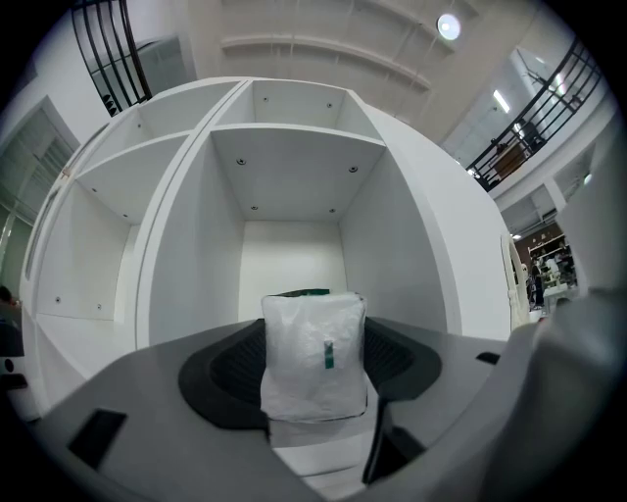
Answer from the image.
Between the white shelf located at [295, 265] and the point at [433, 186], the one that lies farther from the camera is the point at [433, 186].
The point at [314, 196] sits 0.297 meters from the camera.
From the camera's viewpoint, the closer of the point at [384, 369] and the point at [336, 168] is the point at [384, 369].
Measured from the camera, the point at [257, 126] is 0.153 meters away.
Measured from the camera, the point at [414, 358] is 0.042 meters away.
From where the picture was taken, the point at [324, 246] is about 0.377 meters away.
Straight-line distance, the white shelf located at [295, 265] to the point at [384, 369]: 0.300 meters.
